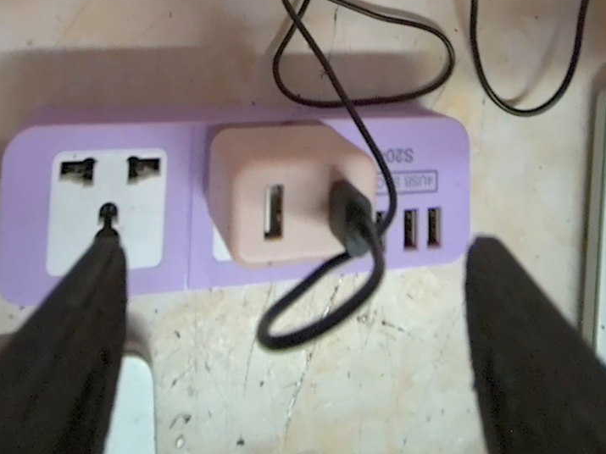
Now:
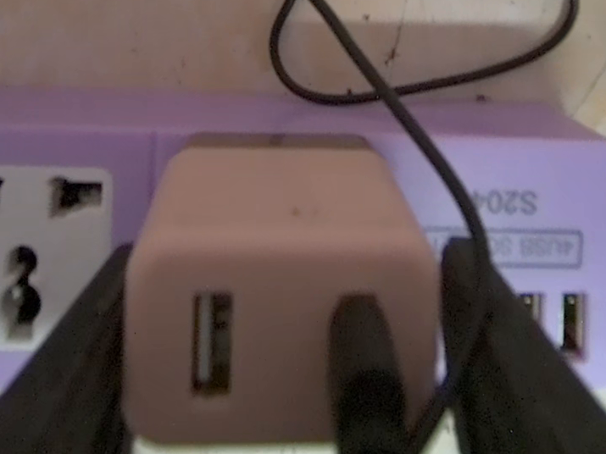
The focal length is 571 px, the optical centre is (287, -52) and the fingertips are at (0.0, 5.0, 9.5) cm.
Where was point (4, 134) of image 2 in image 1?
[95, 130]
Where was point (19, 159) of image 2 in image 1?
[107, 146]
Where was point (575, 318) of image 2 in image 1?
[434, 224]
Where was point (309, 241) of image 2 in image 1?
[317, 158]
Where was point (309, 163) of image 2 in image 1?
[303, 130]
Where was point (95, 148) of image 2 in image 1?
[156, 136]
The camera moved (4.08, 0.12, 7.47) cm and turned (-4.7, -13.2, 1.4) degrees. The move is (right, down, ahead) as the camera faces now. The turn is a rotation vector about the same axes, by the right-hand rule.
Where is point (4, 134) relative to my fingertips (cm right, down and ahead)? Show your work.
Same point in image 1: (95, 130)
Lens distortion: small
Without the rotation = (95, 130) rotated by (4.7, 13.2, -1.4) degrees = (239, 75)
Parallax in x = 239 - 4 = 235 px
Pixels from centre = 239 - 287 = -48 px
Depth = (focal length × move right - pixels from centre × move ahead) / parallax = (571 × 4.08 - (-48) × 7.47) / 235 = (2329.68 - (-358.56)) / 235 = 2688.24 / 235 = 11.4 cm
Right of the camera ≈ -5.7 cm
Down from the camera ≈ 3.5 cm
Offset = (right, down, depth) - fingertips = (-5.7, 3.5, 11.4) - (0.0, 5.0, 9.5) = (-5.7, -1.5, 1.9) cm
Is that point where the fingertips would close? no
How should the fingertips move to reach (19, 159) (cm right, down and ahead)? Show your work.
Same point in image 1: (107, 146)
Lens distortion: small
Without the rotation = (107, 146) rotated by (4.7, 13.2, -1.4) degrees = (251, 90)
Parallax in x = 251 - 19 = 232 px
Pixels from centre = 251 - 287 = -36 px
Depth = (focal length × move right - pixels from centre × move ahead) / parallax = (571 × 4.08 - (-36) × 7.47) / 232 = (2329.68 - (-268.92)) / 232 = 2598.6 / 232 = 11.2 cm
Right of the camera ≈ -5.3 cm
Down from the camera ≈ 3.9 cm
Offset = (right, down, depth) - fingertips = (-5.3, 3.9, 11.2) - (0.0, 5.0, 9.5) = (-5.3, -1.1, 1.7) cm
Is that point where the fingertips would close? no
